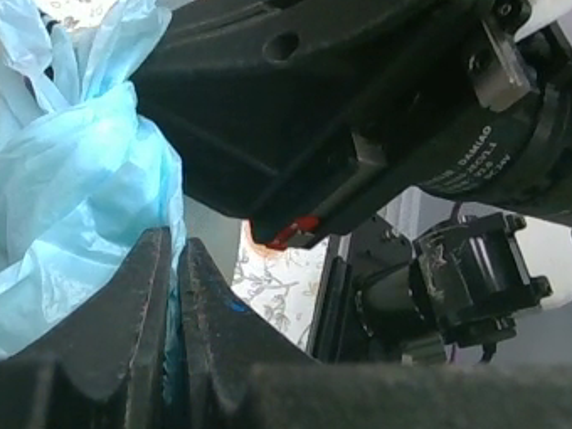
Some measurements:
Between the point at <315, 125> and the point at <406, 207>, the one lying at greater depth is the point at <406, 207>.
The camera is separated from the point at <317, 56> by 162 millimetres.
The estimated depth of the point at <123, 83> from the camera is 166 millimetres.
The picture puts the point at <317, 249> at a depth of 570 millimetres.
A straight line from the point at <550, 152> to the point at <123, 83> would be 125 millimetres long.
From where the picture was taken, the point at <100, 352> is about 81 millimetres away.
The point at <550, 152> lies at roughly 204 millimetres from the camera.
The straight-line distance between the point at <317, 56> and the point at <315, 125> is 23 millimetres.
